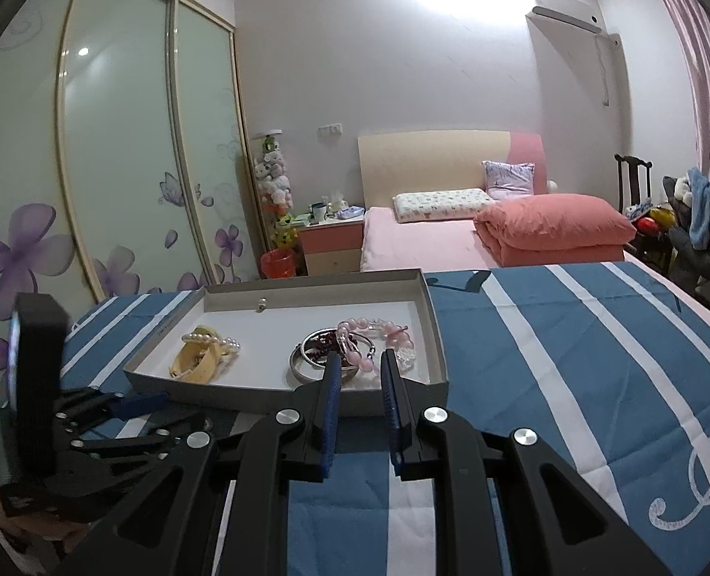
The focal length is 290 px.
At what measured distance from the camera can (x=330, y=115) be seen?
193.2 centimetres

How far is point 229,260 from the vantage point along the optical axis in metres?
1.825

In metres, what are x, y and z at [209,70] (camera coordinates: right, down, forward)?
(-1.008, -1.485, 1.427)

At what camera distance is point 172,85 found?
1093mm

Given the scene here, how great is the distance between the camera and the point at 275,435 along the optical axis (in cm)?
6.7

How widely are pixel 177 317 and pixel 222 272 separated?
150.3 centimetres

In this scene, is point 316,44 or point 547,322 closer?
point 547,322

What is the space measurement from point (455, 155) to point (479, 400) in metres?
2.099

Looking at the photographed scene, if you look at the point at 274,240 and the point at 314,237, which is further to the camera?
the point at 274,240

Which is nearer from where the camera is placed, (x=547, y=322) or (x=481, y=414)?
(x=481, y=414)

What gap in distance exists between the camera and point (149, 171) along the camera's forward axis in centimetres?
108.4

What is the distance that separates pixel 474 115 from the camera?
1.814 metres

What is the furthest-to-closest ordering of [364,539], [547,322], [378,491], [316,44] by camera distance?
1. [316,44]
2. [547,322]
3. [378,491]
4. [364,539]

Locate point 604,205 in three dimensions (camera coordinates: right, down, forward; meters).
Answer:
(1.105, -0.365, 0.922)

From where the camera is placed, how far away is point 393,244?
146.0 cm

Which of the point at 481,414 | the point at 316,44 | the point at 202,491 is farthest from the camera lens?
the point at 316,44

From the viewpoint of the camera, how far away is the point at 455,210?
168.3cm

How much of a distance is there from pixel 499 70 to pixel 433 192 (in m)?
1.206

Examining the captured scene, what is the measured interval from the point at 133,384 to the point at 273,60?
2.440 m

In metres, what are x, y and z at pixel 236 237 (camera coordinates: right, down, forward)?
(-0.835, -0.355, 1.934)

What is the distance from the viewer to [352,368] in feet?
0.838

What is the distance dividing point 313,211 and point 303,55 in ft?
4.215

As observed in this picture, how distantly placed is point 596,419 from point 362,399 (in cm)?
19.2
